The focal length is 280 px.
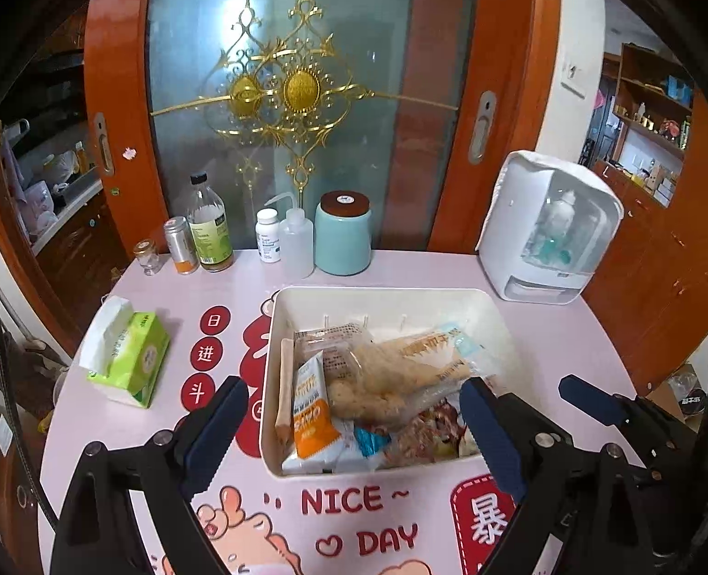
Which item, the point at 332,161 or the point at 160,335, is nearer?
the point at 160,335

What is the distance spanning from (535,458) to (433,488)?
287mm

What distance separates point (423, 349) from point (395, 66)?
0.493m

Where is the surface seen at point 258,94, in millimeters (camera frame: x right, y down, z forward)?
(-169, -351, 401)

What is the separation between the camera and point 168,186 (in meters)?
0.479

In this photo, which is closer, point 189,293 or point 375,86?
point 375,86

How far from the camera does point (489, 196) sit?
56.1cm

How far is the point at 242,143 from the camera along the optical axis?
47.0cm

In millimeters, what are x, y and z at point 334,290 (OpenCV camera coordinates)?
(-26, 5, 387)

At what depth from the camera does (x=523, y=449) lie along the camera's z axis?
0.062 metres

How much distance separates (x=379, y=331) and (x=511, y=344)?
203mm

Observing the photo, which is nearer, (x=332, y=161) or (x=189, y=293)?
(x=189, y=293)

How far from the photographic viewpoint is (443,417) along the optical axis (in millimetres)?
304

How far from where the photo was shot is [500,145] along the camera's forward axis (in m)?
0.477

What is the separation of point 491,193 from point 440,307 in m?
0.326

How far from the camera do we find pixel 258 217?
0.498 metres

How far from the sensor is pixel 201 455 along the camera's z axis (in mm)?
68
